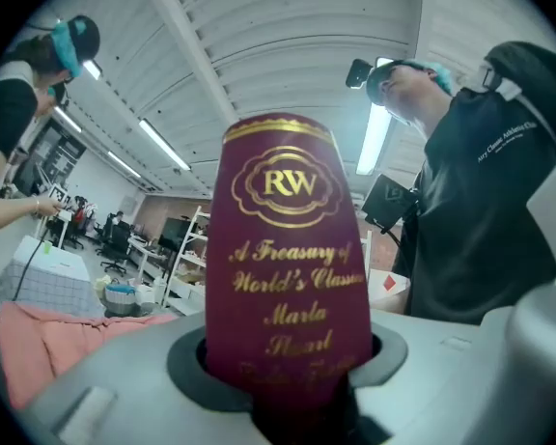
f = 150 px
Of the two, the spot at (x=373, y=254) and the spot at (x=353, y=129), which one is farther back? the spot at (x=373, y=254)
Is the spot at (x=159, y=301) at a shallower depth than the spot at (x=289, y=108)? no
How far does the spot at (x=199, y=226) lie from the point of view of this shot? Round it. 2.6 m
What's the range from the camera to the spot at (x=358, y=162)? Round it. 1.4 m
